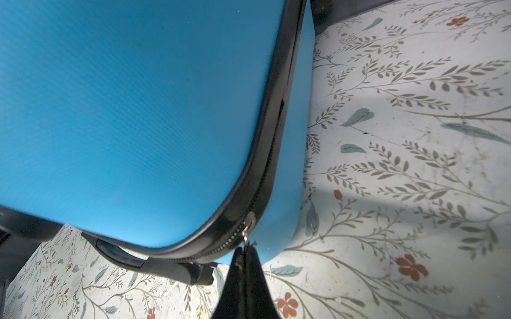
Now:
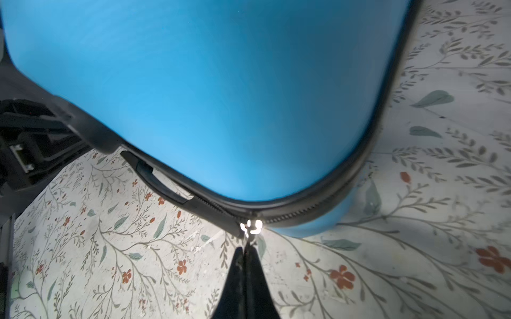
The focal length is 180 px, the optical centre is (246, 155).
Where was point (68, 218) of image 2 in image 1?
[55, 277]
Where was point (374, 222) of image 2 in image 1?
[313, 244]
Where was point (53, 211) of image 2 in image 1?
[42, 272]
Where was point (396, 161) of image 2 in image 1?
[330, 180]
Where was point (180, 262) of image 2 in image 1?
[149, 311]
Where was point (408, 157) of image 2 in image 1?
[340, 175]
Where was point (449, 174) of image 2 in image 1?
[372, 187]
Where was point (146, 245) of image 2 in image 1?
[121, 296]
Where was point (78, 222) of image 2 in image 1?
[63, 280]
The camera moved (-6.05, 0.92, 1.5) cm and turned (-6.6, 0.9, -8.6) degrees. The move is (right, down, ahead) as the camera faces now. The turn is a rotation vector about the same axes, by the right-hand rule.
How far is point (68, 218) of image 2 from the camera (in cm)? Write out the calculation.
Same point in image 1: (55, 277)
Lens distortion: small, but non-square pixels can throw off triangulation
Depth ≈ 36.4 cm
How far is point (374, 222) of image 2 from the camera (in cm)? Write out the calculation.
Same point in image 1: (313, 244)
Lens distortion: small, but non-square pixels can throw off triangulation
Depth ≈ 14.9 cm
